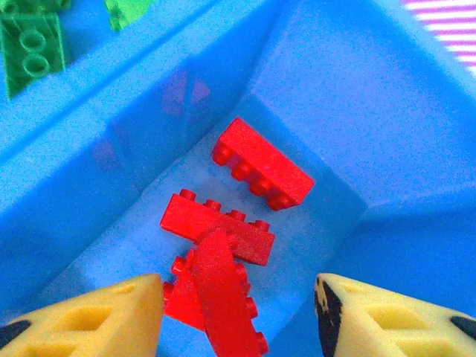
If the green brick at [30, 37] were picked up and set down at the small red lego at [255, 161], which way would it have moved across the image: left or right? Right
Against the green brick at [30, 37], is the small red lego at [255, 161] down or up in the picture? Down
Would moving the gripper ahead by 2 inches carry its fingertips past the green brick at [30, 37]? No
